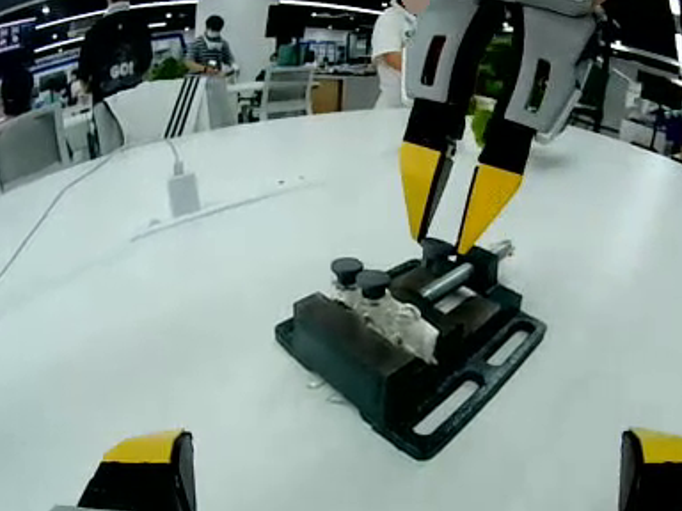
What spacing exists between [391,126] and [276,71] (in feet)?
8.139

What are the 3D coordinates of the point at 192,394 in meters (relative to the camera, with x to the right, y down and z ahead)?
(-0.093, 0.082, 0.207)

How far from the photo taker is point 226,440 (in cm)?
18.0

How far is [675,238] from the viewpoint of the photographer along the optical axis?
416 mm

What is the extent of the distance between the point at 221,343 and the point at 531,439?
0.681ft

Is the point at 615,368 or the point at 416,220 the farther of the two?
the point at 615,368

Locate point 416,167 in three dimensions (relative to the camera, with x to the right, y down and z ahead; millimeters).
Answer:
(35, -42, 172)

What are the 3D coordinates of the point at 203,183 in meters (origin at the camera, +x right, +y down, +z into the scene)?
(-0.223, -0.115, 0.570)

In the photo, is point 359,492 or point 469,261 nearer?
point 359,492

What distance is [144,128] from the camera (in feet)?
3.085

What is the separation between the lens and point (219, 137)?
36.50 inches

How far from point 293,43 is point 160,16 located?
2.890 meters

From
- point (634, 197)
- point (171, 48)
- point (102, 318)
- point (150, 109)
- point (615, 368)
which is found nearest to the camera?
point (615, 368)

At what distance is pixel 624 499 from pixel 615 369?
18.7 cm

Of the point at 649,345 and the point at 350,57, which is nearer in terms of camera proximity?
the point at 649,345

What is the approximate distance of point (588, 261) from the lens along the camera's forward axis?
1.130 feet

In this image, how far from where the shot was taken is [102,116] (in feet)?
2.732

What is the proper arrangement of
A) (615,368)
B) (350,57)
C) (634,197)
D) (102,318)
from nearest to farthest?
(615,368)
(102,318)
(634,197)
(350,57)

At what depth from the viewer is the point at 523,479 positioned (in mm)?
148

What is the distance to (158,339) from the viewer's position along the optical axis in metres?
0.250

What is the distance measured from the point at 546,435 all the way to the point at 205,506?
18.5 centimetres

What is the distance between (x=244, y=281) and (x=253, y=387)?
123 millimetres

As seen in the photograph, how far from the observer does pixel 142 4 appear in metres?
4.502
